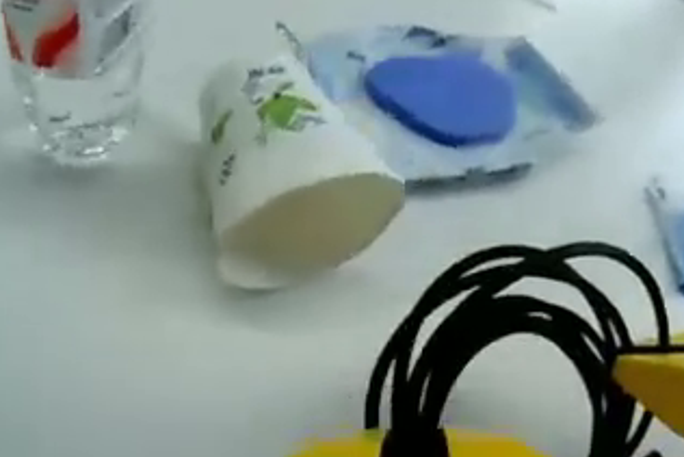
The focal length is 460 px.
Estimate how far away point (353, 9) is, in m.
0.303
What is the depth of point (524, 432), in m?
0.201
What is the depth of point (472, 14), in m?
0.368
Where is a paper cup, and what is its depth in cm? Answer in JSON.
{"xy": [301, 189], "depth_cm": 14.4}
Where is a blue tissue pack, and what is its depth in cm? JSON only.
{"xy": [455, 111], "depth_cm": 26.9}
